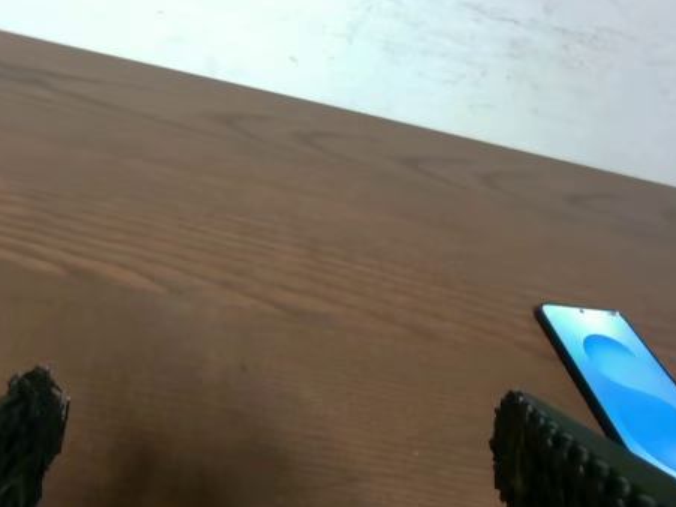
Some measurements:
the phone @ (649, 417) sideways correction:
Right by 23.1 centimetres.
estimated depth of the phone @ (649, 417):
29.9 centimetres.
